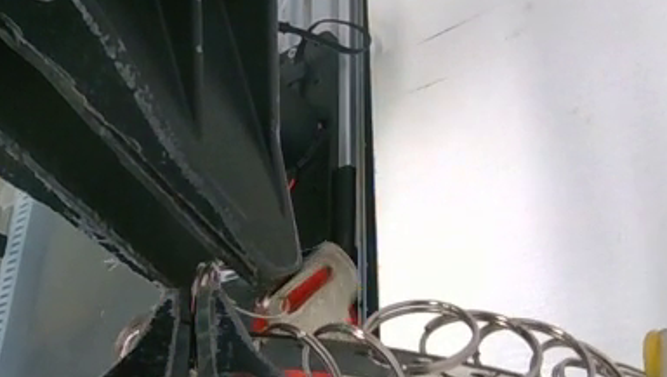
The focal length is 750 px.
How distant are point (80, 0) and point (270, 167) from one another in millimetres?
57

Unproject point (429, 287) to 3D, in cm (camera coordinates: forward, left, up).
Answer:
(48.3, -5.7, -6.2)

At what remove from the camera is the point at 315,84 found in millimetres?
619

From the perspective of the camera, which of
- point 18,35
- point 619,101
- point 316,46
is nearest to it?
point 18,35

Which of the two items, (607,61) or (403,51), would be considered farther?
(403,51)

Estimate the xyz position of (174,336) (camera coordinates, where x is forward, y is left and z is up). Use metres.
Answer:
(0.110, 0.024, -0.022)

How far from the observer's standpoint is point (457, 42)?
21.84 inches

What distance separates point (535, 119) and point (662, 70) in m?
0.07

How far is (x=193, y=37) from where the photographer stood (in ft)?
0.49

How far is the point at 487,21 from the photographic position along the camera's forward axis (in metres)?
0.55

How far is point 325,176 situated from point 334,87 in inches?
3.08

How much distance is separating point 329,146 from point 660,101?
228 mm

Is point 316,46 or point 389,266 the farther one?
point 316,46

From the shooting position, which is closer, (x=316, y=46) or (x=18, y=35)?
(x=18, y=35)

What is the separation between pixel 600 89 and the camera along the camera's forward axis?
472 mm

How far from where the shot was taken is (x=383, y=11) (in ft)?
2.02

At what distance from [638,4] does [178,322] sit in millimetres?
435

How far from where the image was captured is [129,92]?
13.4cm

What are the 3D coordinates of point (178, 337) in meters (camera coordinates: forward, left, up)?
(0.111, 0.024, -0.023)

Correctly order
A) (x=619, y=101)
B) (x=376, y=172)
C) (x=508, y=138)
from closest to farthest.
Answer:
(x=619, y=101) < (x=508, y=138) < (x=376, y=172)

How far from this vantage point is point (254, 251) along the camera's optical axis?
0.502 feet

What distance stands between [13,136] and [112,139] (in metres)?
0.02

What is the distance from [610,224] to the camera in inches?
17.03
